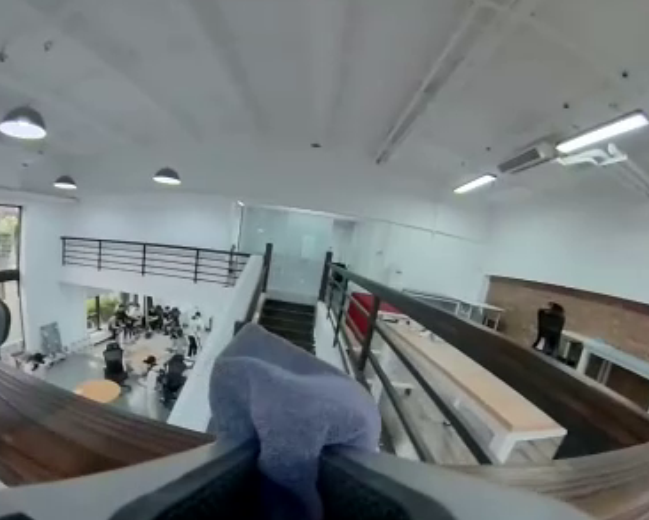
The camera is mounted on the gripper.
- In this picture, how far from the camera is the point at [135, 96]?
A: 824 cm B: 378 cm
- B
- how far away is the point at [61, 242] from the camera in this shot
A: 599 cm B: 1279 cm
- A
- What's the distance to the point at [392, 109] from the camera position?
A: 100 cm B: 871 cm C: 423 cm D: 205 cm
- C
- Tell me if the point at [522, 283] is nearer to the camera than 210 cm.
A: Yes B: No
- B
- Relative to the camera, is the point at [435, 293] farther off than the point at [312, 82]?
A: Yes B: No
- A
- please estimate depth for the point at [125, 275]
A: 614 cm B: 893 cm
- A
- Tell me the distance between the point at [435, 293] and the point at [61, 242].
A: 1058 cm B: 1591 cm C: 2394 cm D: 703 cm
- A
